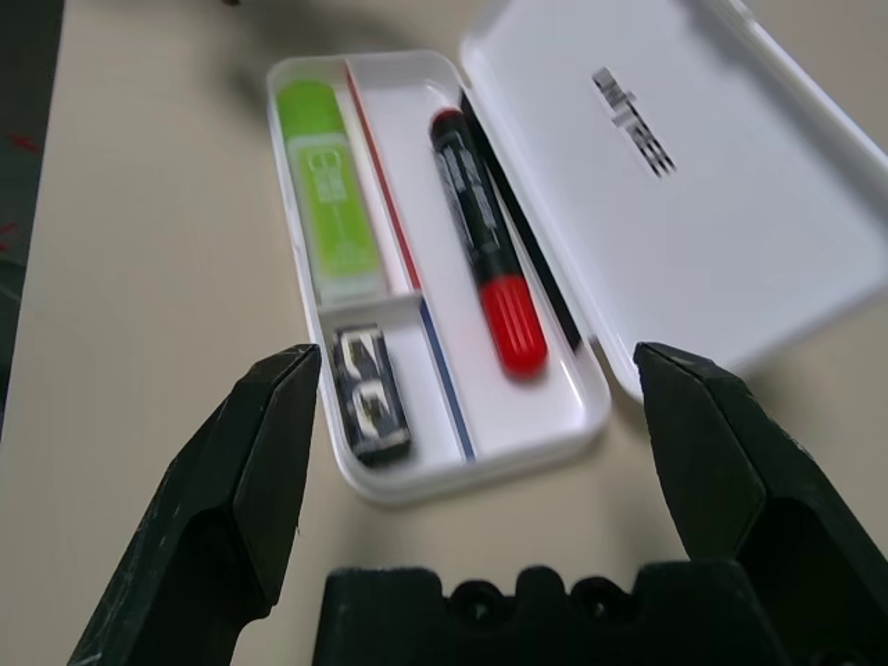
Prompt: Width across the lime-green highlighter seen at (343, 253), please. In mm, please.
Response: roughly 23 millimetres

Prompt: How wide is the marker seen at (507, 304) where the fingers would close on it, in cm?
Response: roughly 1.6 centimetres

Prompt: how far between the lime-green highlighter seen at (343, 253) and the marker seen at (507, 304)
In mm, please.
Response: roughly 59 millimetres

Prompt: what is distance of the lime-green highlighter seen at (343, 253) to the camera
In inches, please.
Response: roughly 7.5 inches

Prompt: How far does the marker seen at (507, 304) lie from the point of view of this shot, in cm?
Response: roughly 18.1 centimetres

